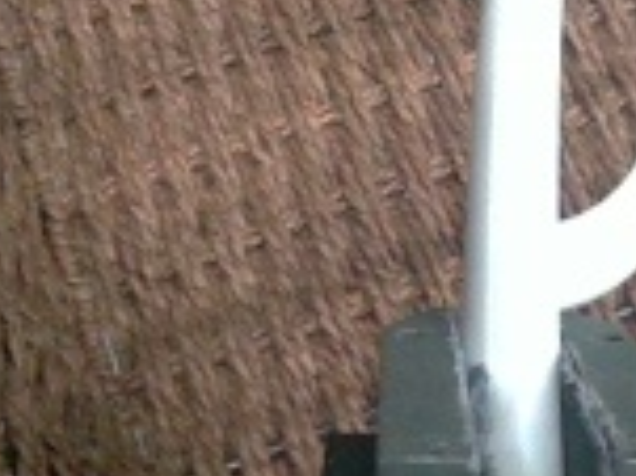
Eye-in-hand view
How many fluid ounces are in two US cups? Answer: 16 fluid ounces
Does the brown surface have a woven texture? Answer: Yes, the brown surface looks woven.
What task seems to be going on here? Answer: A gripper seems to be grasping or handling a white bar-like object.
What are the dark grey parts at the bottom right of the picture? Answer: They look like the fingers of the gripper.
Quick one: the pale bar at (520,347) nearer the lens than the wicker floor at (166,204)? Return a boolean. Answer: true
